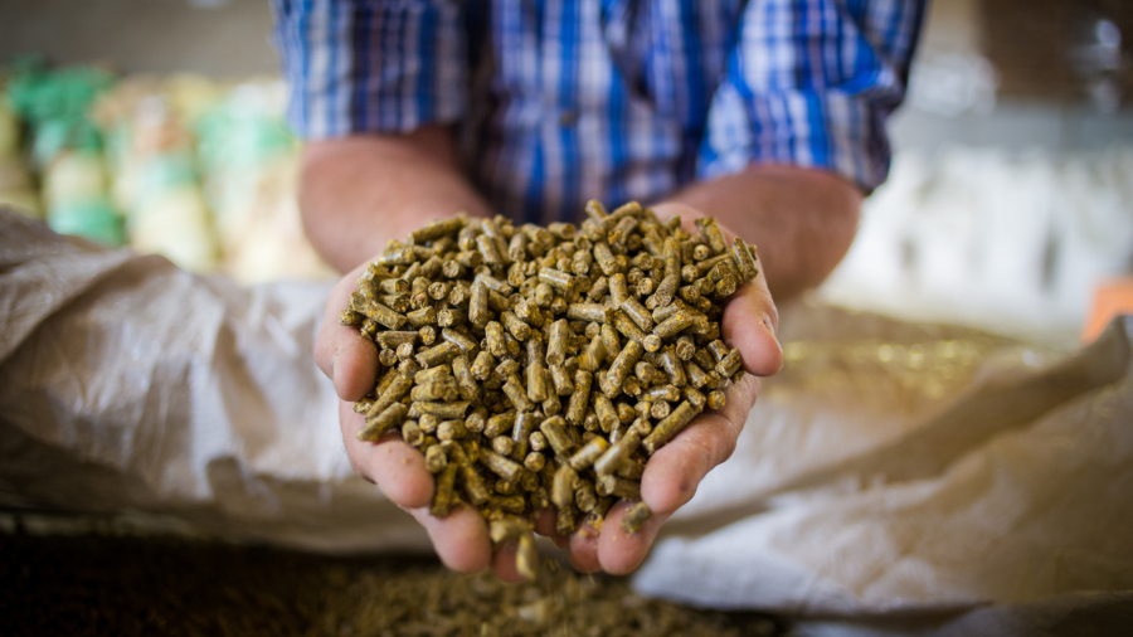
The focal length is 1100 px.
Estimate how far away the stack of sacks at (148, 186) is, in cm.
133.9
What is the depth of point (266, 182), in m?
1.37
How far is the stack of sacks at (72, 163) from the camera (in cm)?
130.6
